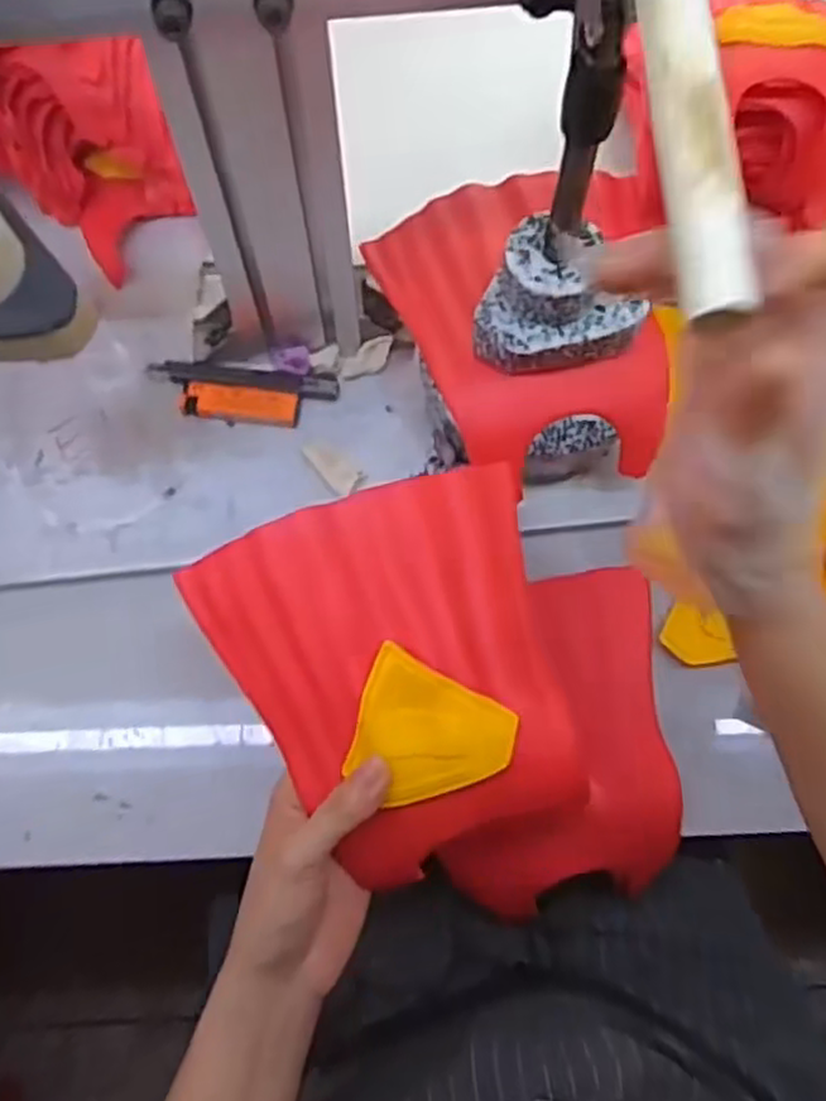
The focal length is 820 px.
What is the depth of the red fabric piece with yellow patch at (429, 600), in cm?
40.5
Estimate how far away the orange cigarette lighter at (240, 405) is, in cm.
55.3
